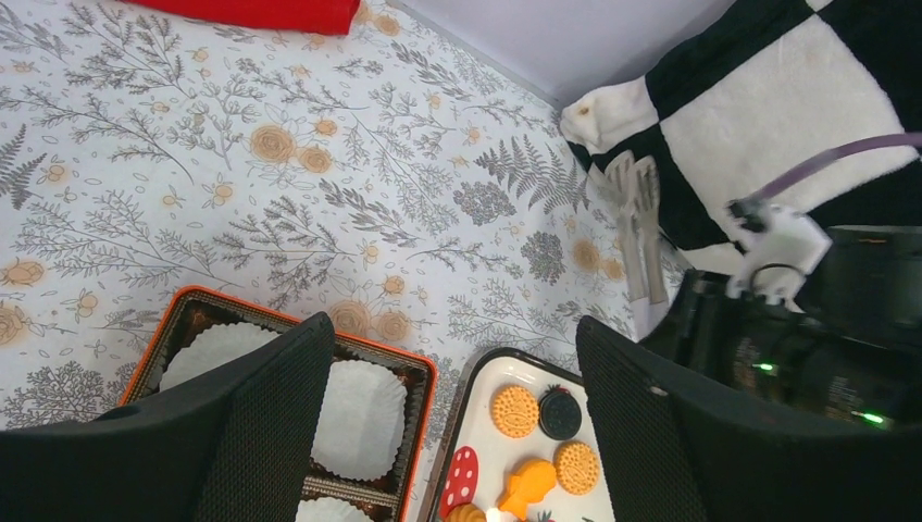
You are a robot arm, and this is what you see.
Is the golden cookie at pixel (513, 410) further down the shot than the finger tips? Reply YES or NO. YES
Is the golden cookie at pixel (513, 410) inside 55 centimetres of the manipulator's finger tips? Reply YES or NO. YES
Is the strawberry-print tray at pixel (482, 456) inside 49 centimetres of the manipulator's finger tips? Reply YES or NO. YES
